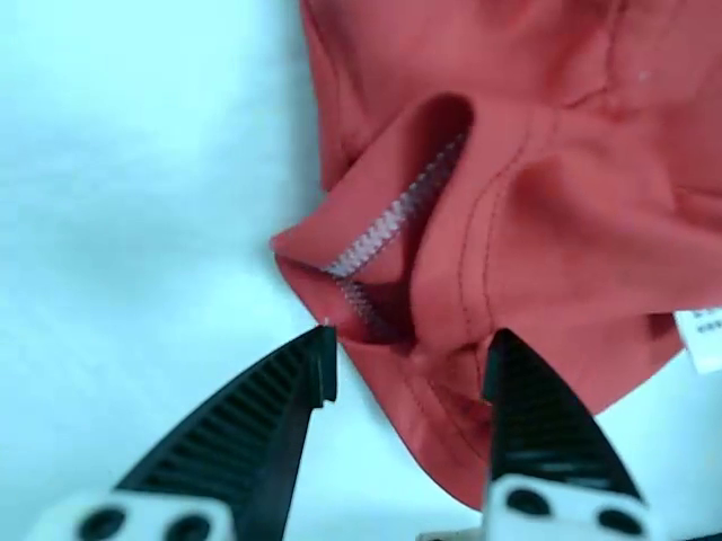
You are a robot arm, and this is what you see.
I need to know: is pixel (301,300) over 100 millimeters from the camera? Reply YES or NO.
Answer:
YES
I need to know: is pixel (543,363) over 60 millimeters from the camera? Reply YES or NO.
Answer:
YES
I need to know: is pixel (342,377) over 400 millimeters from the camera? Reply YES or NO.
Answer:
NO
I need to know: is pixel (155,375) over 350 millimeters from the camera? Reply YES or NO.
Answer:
NO
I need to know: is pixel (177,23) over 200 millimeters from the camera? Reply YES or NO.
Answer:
NO
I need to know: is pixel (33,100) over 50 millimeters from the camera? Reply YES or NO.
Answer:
YES
